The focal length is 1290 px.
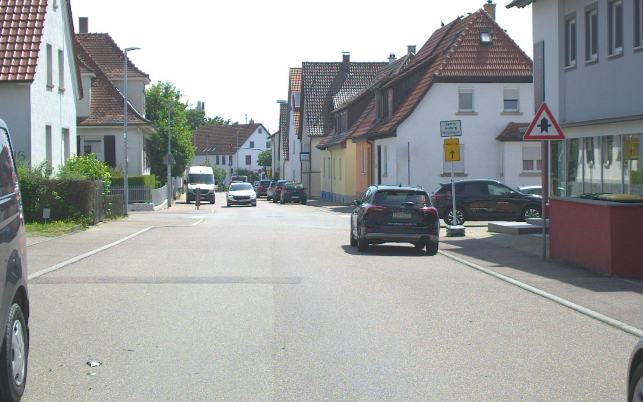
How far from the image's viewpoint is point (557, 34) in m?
35.8

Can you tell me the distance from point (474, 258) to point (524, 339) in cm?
1363

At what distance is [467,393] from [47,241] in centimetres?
2269

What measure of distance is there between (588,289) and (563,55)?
17.0 metres

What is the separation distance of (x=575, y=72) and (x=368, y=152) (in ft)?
129

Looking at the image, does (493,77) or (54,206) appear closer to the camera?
(54,206)

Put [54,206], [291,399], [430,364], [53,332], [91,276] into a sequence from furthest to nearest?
[54,206] > [91,276] > [53,332] > [430,364] > [291,399]

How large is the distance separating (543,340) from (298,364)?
3246 millimetres

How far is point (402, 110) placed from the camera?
6430 centimetres

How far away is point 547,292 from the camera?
61.3 ft

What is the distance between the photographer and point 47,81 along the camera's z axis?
4043cm

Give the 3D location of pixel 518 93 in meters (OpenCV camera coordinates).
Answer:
(9.10, -4.94, 59.93)

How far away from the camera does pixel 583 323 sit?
1493 centimetres

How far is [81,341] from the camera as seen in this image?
12.5 m

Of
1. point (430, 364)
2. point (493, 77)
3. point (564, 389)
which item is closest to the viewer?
point (564, 389)

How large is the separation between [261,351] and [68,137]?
33949 mm

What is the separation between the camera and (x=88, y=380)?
33.0 feet

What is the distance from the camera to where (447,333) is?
530 inches

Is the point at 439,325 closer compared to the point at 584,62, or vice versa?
the point at 439,325

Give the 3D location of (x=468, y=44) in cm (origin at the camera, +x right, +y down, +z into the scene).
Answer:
(682, -719, 6000)

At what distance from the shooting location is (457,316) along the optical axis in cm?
1525

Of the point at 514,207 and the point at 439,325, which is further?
the point at 514,207

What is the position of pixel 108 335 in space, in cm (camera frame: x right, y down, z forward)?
(-214, 134, 1306)
